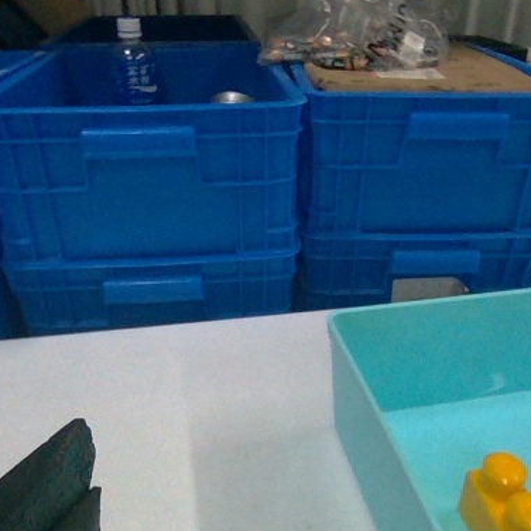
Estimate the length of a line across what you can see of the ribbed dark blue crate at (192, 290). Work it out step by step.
Physical size ≈ 29.2 cm
Opposite edges: (19, 299), (291, 285)
Apparent size = √((291 - 19)² + (299 - 285)²) = 272 px
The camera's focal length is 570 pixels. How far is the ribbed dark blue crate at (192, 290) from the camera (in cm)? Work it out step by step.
Depth = focal length · physical size / apparent size = 570 · 29.2 / 272 = 61.2 cm
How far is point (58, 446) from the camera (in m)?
0.090
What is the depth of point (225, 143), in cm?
54.2
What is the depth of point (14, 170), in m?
0.531
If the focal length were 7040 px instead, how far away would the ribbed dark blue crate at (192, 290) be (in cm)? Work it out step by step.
Depth = focal length · physical size / apparent size = 7040 · 29.2 / 272 = 755.8 cm
